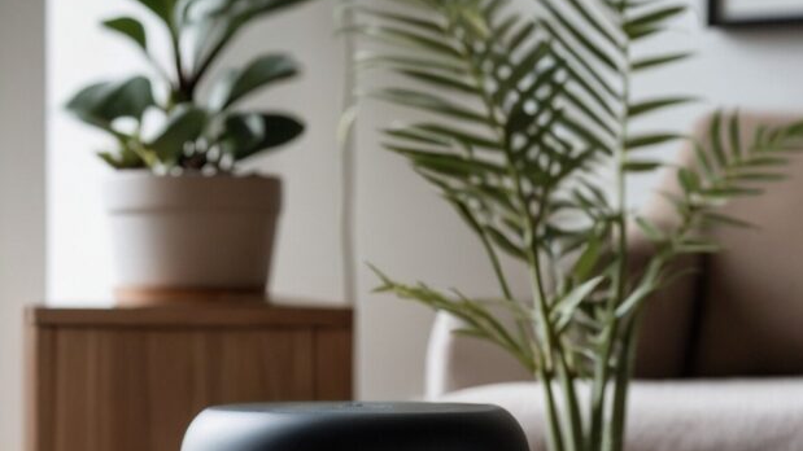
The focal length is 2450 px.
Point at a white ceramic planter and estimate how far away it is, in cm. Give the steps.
Location: (190, 233)
Endpoints: (112, 239), (275, 227)
Span in the image = √((275 - 112)² + (239 - 227)²) = 163 px
Real span ≈ 14.4 cm
Depth = focal length · real span / span in the image = 2450 · 14.4 / 163 = 216.4 cm
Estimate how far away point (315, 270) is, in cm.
300.8
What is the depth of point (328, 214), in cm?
301.9
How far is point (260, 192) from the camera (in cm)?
217.0
